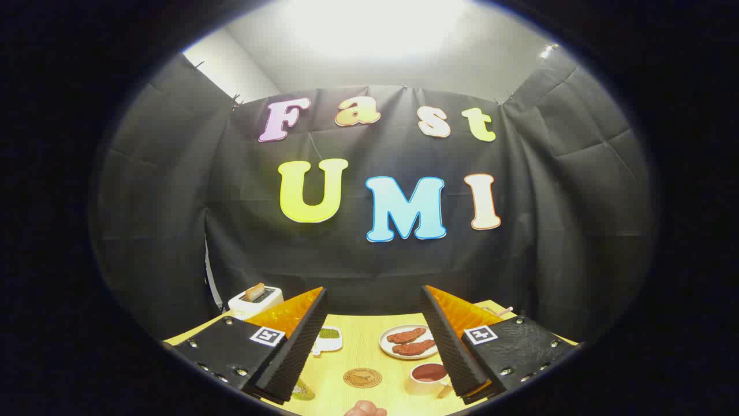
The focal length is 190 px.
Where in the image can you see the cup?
(428, 377)

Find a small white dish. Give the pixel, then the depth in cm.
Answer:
[329, 342], 44.9 cm

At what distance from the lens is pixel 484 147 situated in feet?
2.646

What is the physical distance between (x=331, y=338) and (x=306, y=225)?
19.73 inches

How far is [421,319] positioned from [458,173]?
72.7 centimetres

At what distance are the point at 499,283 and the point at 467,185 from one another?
22.98 inches

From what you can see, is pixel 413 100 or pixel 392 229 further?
pixel 413 100

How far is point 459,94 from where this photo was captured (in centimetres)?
85.0

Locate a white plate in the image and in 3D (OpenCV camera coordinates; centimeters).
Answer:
(385, 343), at (3.4, 44.8, 45.2)

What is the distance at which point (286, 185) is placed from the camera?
2.433 feet

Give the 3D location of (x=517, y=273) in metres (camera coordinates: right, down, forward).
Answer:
(0.735, 0.341, 0.732)

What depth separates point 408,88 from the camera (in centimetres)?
83.5

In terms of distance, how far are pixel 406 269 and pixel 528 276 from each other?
698 mm

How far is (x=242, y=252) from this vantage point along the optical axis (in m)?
0.714

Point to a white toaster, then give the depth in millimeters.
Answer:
(258,304), 418 millimeters

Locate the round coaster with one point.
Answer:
(362, 378)

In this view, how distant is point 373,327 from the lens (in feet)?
1.885

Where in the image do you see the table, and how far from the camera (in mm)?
[361,352], 407 mm

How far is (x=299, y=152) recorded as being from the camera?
2.536 feet

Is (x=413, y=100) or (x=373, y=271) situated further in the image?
(x=413, y=100)

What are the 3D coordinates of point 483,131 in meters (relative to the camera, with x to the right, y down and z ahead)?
(0.596, -0.528, 0.817)

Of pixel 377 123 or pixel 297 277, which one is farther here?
pixel 377 123

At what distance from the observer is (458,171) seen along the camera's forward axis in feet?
2.567
